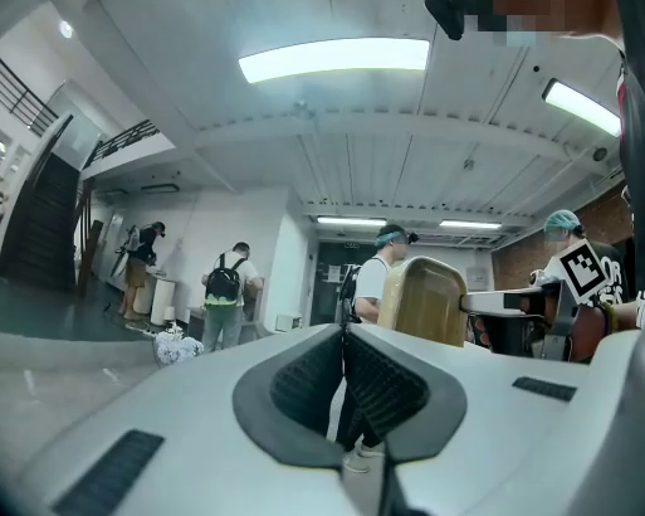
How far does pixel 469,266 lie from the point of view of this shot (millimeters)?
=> approx. 4736 mm
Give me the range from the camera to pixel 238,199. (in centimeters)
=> approx. 330.0 cm
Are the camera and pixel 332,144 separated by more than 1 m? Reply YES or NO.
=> YES
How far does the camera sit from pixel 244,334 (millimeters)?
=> approx. 2402 mm
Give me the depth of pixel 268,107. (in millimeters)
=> approx. 1651 mm
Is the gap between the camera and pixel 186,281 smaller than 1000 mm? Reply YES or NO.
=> NO
